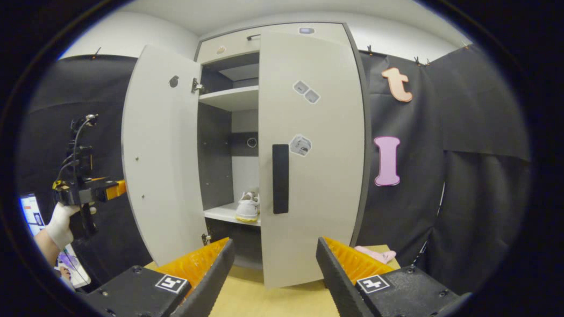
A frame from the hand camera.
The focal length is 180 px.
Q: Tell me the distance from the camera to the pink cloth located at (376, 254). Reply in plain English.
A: Approximately 59.5 centimetres.
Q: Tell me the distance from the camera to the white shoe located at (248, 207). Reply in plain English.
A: Approximately 48.4 centimetres.
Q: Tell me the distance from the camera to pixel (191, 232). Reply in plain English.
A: Approximately 43.7 centimetres.
